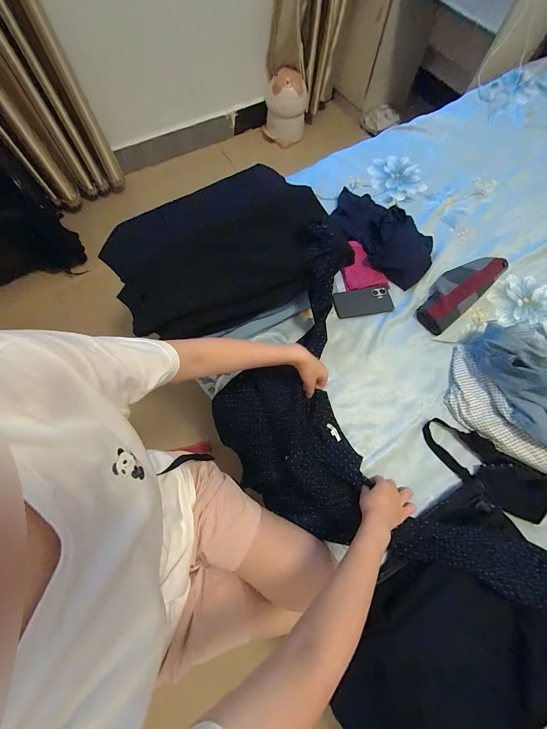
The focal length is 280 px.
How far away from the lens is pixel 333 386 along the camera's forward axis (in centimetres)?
67.3

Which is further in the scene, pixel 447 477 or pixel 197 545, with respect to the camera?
pixel 447 477

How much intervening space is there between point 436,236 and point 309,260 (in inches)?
20.97

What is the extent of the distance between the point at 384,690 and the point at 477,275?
0.92m

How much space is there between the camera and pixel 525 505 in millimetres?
583

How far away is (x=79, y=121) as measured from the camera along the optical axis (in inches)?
42.84

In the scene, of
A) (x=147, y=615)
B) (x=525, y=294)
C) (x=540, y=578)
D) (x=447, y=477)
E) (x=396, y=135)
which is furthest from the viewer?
(x=396, y=135)

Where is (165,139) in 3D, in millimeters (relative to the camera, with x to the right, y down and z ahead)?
(-646, -1350, 1656)

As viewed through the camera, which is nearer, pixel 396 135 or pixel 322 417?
pixel 322 417

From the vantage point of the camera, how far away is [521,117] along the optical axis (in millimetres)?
1089

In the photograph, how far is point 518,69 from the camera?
114.8 cm

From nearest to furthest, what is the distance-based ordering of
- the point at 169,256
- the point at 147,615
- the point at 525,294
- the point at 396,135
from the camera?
the point at 147,615
the point at 169,256
the point at 525,294
the point at 396,135

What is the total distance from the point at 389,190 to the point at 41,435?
3.728 feet

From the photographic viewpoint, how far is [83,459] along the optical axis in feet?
0.82

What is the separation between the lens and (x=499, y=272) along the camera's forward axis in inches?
29.92

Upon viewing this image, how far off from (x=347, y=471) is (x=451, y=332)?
1.602ft

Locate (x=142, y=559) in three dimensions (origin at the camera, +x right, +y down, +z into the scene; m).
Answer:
(-0.129, 0.192, 0.272)

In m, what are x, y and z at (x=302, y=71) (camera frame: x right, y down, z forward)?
(0.160, -1.640, 1.548)

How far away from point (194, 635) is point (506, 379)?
79.8 cm

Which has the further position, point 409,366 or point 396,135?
point 396,135

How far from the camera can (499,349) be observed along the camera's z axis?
0.63 meters

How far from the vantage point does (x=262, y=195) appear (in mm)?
679

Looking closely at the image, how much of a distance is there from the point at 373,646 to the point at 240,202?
3.229 ft
